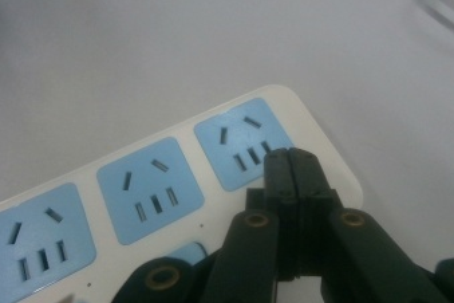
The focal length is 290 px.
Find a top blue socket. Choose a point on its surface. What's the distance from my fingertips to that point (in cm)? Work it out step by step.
Where the fingertips would meet: at (285, 169), depth ≈ 11.2 cm
Top blue socket: at (243, 142), depth ≈ 12.2 cm
Forward = object depth − fingertip depth = 12.2 − 11.2 = 1.0 cm
Right of the fingertips ≈ -1.7 cm
Down from the fingertips ≈ -1.1 cm
Distance = √(forward² + right² + down²) = √(1.0² + (-1.7)² + (-1.1)²) = 2.3 cm
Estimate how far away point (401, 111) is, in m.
0.165
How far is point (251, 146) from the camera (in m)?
0.121
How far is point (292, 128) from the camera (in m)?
0.126
